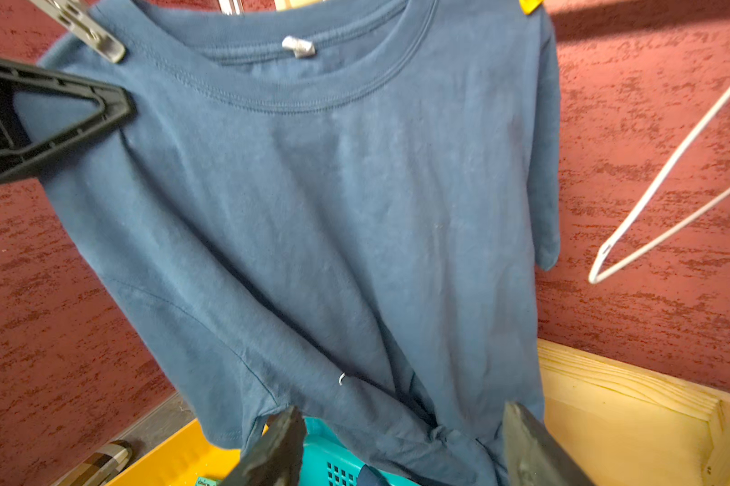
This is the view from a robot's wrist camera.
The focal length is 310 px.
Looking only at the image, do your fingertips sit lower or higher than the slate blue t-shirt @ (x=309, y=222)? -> In the image, the fingertips appear lower than the slate blue t-shirt @ (x=309, y=222).
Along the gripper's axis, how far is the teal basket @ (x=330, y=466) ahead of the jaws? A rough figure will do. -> It's 16 centimetres.
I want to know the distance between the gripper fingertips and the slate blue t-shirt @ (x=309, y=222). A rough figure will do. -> Looks like 17 centimetres.
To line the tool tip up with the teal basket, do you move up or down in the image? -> Down, in the image.
